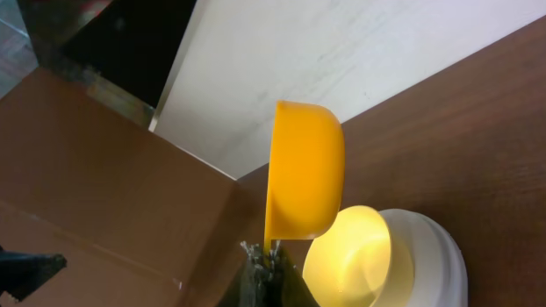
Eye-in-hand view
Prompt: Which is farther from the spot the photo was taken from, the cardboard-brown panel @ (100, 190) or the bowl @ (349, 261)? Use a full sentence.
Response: Of the pair the cardboard-brown panel @ (100, 190) and the bowl @ (349, 261), the one farther out is the cardboard-brown panel.

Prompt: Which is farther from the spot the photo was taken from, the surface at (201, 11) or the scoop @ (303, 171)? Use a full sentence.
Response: Of the pair the surface at (201, 11) and the scoop @ (303, 171), the one farther out is the surface at (201, 11).

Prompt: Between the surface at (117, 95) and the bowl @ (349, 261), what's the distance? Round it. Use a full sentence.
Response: Taking depth into account, the surface at (117, 95) and the bowl @ (349, 261) are 102 cm apart.

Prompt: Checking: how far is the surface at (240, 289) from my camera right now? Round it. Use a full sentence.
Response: The depth of the surface at (240, 289) is 6 cm.

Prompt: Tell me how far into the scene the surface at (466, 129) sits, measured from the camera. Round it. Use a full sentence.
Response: The surface at (466, 129) has a depth from the camera of 35 cm.

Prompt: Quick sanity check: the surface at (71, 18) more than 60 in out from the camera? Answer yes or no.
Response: No

